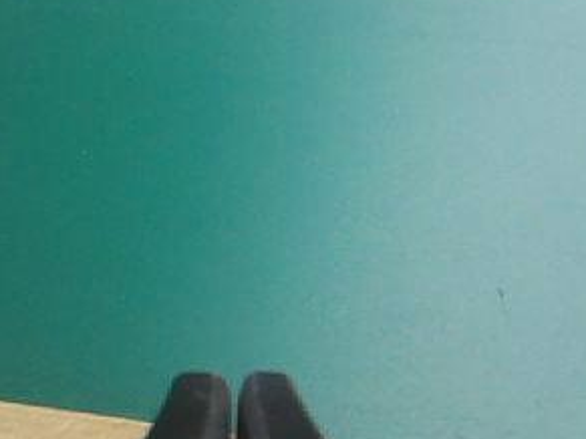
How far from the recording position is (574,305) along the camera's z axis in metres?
0.485

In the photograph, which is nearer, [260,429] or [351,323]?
[260,429]

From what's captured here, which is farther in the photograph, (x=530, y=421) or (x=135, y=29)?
(x=135, y=29)

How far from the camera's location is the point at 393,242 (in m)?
0.516

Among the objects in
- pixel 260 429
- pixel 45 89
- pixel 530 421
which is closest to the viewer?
pixel 260 429

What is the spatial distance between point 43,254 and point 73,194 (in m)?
0.041

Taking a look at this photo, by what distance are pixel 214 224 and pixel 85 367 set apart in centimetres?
10.2

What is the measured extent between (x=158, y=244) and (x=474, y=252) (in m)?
0.165

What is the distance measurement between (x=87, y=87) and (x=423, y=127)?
20.7 cm

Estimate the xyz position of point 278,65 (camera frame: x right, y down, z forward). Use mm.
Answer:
(-8, -93, 594)

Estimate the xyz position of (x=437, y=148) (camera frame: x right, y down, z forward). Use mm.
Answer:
(78, -39, 546)

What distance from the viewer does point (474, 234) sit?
20.19 inches

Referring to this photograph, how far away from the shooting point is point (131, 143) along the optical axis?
0.575m

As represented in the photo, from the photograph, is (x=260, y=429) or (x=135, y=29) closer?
(x=260, y=429)

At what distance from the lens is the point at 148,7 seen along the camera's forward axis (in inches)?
25.12

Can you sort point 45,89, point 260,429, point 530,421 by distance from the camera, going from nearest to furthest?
point 260,429 < point 530,421 < point 45,89

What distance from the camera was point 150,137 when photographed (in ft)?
1.888

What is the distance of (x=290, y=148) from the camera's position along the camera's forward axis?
1.832 feet

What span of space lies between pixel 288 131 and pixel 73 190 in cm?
12.8

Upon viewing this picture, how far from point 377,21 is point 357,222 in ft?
0.476

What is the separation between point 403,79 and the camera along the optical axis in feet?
1.888

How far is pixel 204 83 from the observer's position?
1.948ft

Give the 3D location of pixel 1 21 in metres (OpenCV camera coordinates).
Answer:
(-0.194, -0.132, 0.647)
